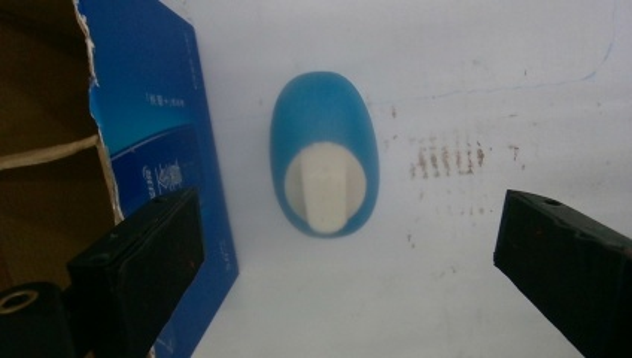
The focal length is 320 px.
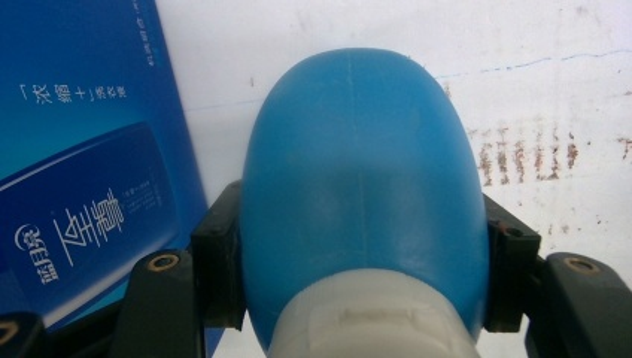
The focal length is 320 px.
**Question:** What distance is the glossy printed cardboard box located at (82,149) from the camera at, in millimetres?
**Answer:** 130

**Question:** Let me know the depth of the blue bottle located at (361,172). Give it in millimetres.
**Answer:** 71

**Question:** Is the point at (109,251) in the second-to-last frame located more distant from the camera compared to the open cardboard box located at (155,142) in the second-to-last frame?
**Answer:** No.

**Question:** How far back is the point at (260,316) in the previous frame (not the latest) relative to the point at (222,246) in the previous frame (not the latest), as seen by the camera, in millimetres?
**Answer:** 49

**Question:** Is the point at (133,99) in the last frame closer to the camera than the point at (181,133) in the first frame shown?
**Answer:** Yes.

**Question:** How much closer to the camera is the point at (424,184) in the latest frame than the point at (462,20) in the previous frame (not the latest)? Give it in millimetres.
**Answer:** 219

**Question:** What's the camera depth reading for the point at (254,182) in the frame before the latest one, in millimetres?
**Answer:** 326

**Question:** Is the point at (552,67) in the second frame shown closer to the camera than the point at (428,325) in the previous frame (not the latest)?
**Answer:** Yes.

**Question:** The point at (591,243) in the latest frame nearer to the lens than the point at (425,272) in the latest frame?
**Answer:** No.

